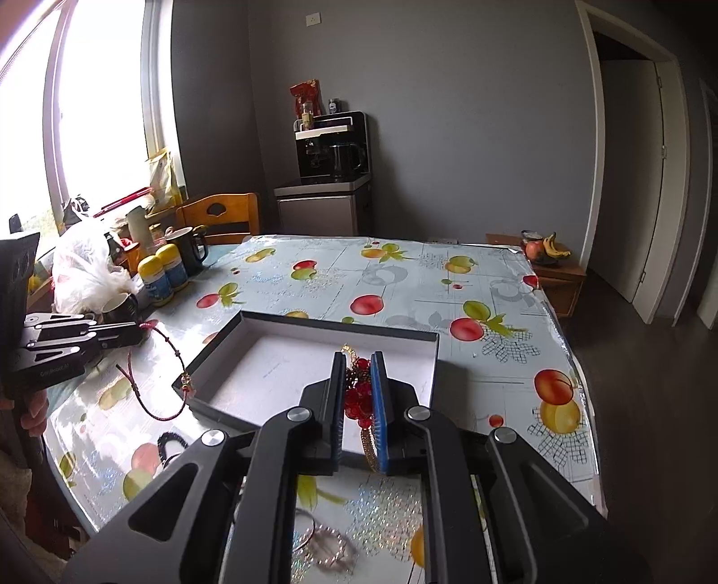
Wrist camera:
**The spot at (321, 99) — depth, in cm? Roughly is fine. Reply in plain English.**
The depth of the spot at (321, 99) is 123 cm.

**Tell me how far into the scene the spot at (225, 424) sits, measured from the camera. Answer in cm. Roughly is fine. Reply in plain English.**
The spot at (225, 424) appears at a camera distance of 27 cm.

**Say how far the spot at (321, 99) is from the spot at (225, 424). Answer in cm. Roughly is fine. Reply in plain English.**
The estimated distance from the spot at (225, 424) to the spot at (321, 99) is 155 cm.

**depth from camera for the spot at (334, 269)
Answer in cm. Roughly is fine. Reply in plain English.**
From where the picture was taken, the spot at (334, 269) is about 58 cm away.

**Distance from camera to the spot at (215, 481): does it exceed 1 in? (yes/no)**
Yes.

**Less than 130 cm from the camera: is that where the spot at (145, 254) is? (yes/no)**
Yes.

